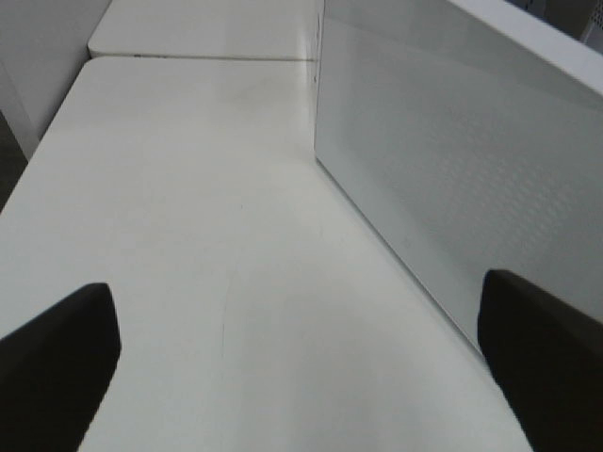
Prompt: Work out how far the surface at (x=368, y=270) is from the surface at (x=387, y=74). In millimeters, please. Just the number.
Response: 188

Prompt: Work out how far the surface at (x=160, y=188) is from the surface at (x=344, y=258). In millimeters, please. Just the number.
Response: 227

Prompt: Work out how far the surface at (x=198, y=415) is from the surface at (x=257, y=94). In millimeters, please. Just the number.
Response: 450

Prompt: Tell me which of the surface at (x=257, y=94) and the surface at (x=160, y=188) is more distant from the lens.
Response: surface at (x=257, y=94)

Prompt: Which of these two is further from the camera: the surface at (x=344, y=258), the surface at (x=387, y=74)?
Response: surface at (x=344, y=258)

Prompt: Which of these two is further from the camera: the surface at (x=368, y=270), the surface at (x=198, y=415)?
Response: surface at (x=368, y=270)

